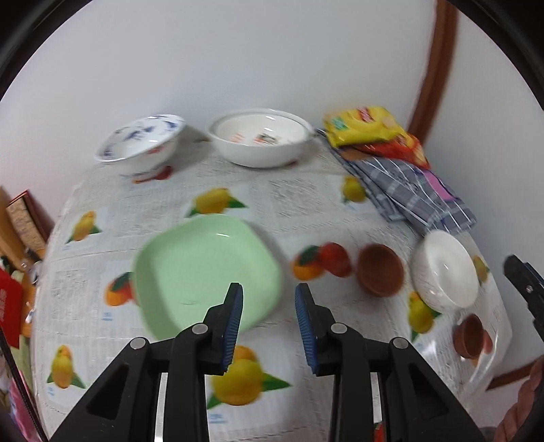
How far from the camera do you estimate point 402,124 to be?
1.680 feet

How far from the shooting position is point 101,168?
0.360 meters

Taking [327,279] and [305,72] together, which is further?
[305,72]

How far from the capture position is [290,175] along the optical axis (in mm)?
349

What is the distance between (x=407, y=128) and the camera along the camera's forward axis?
520mm

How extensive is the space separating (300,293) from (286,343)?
4.89 inches

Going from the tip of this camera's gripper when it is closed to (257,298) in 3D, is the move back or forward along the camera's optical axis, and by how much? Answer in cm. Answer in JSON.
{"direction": "forward", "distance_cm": 7.9}

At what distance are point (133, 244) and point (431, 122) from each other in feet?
2.726

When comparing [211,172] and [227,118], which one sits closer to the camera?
[211,172]

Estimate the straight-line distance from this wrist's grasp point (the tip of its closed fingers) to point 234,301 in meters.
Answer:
0.037

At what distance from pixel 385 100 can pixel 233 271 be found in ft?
2.009

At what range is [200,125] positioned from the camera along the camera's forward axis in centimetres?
41.2

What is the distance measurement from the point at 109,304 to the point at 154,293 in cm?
7.9

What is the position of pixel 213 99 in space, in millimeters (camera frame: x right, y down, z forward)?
(-121, -299, 374)

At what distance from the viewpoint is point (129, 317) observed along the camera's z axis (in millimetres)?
192

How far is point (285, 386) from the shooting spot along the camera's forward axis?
168 mm

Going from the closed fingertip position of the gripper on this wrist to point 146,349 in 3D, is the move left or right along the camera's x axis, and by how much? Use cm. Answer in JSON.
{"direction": "left", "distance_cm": 4.6}

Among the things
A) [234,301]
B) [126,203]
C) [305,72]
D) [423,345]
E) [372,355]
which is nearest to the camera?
[372,355]

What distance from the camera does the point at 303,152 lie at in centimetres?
42.2

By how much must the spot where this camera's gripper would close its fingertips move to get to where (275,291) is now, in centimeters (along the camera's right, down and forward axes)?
(0.7, 1.8, 6.5)

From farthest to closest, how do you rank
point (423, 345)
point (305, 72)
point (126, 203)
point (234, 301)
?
point (305, 72) → point (126, 203) → point (423, 345) → point (234, 301)

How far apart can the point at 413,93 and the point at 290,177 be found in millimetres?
546

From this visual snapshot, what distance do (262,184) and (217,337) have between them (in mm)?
291

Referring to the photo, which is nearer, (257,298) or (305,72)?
(257,298)

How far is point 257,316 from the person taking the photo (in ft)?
0.608

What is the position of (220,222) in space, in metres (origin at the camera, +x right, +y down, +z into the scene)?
(-0.056, -0.016, 0.243)

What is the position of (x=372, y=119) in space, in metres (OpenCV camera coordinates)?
(0.233, -0.263, 0.375)
